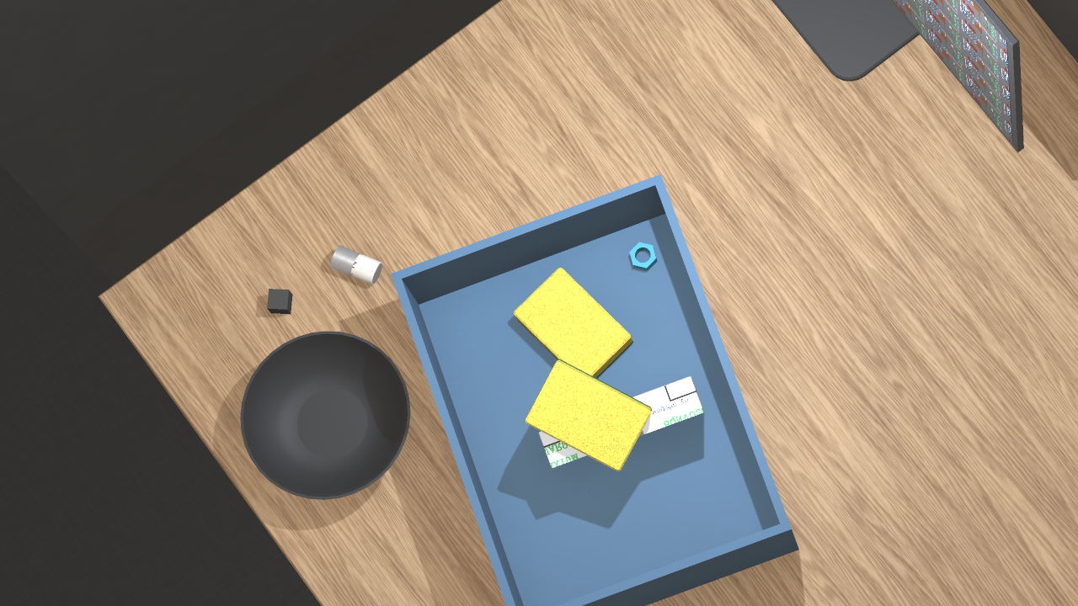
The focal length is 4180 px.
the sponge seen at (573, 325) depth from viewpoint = 441 centimetres.
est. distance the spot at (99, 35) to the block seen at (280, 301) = 39 centimetres.
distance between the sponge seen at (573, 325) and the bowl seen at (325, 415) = 28 centimetres.
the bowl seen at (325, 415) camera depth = 445 centimetres.
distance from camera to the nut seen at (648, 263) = 443 centimetres.
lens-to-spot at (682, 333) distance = 442 centimetres.
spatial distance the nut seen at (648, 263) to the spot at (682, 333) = 8 centimetres.
